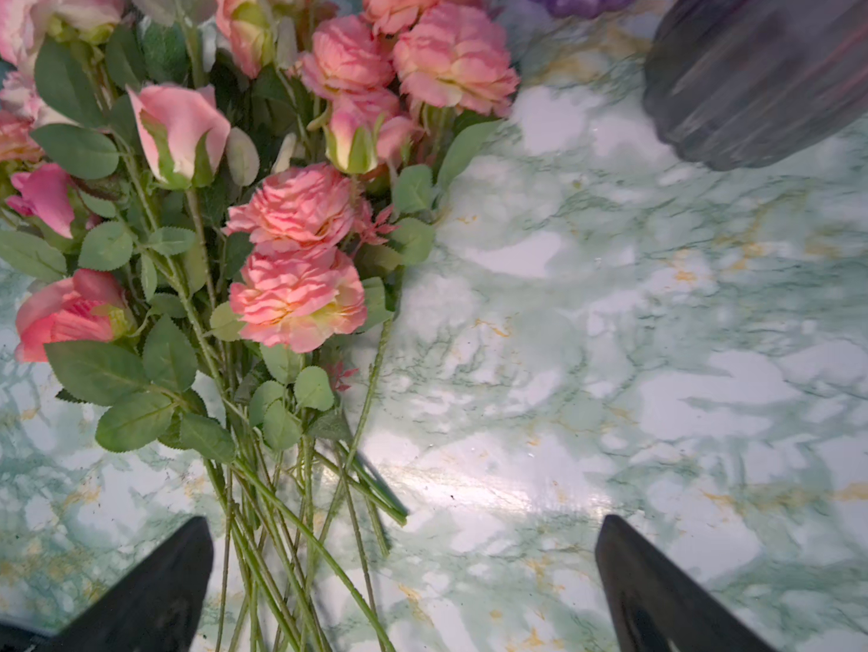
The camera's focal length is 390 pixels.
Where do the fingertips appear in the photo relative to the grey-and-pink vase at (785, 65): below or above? Below.
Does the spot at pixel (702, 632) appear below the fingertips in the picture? Yes.
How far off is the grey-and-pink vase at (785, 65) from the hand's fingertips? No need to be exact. ~9 inches.
